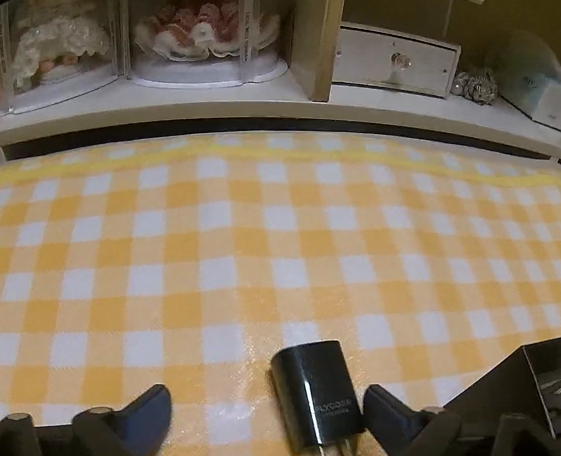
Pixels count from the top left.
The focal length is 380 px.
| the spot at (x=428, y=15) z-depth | 422 millimeters |
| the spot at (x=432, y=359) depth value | 182 millimeters |
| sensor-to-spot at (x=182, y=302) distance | 185 millimeters |
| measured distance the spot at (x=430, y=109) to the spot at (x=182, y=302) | 359 millimeters |
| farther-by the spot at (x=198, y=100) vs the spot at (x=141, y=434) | 241 millimeters |
